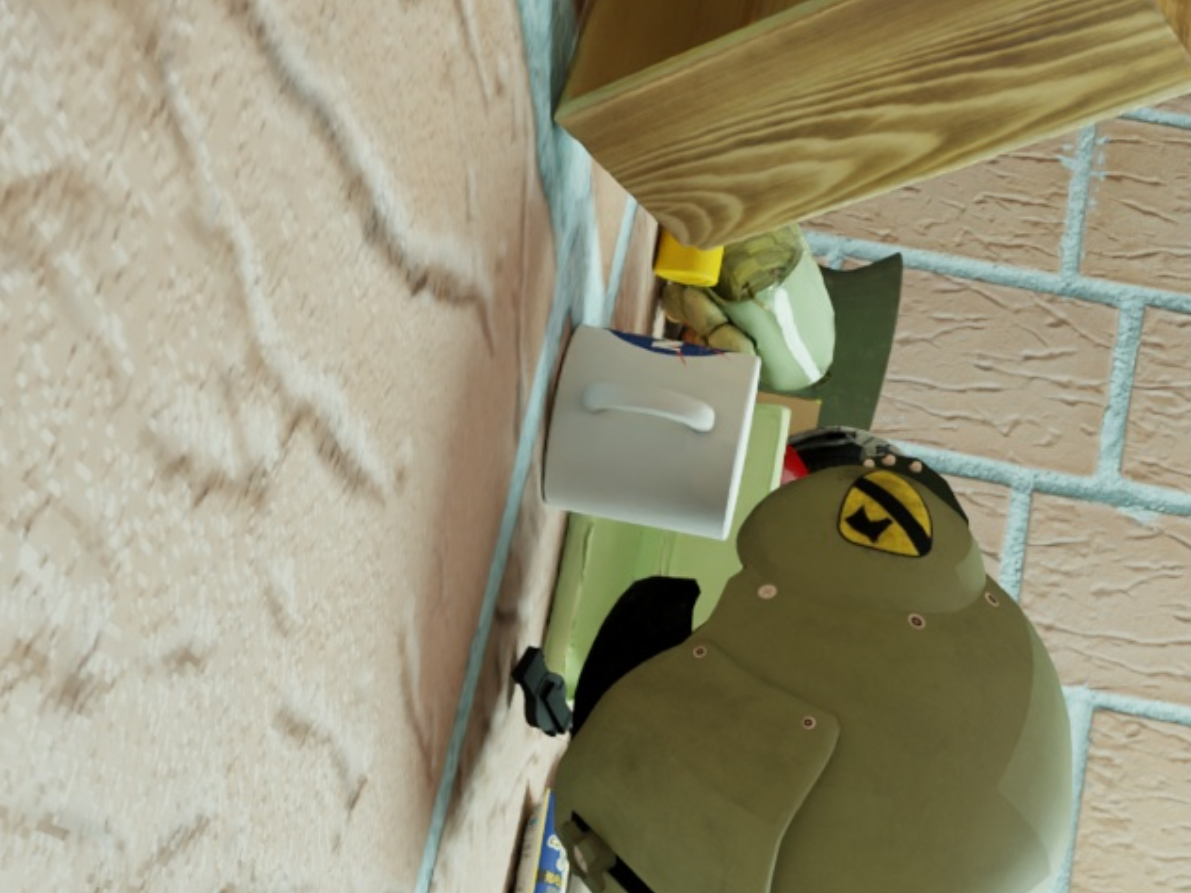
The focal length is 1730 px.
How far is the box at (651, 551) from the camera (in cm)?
95.4
